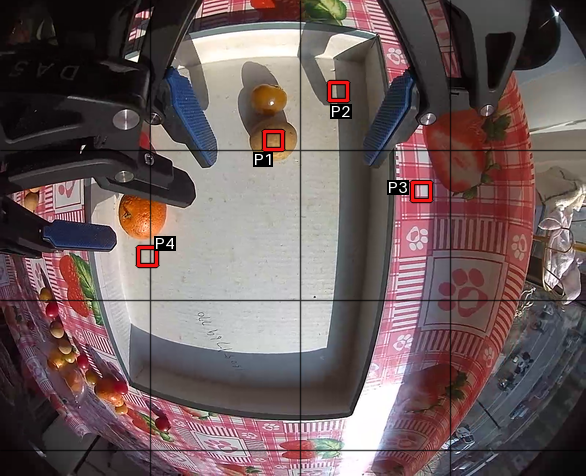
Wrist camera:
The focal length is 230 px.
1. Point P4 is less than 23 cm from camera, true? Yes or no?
yes
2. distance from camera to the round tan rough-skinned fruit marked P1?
The depth is 11.9 cm.
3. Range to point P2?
I'd say 13.6 cm.
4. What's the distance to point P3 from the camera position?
I'd estimate 14.5 cm.
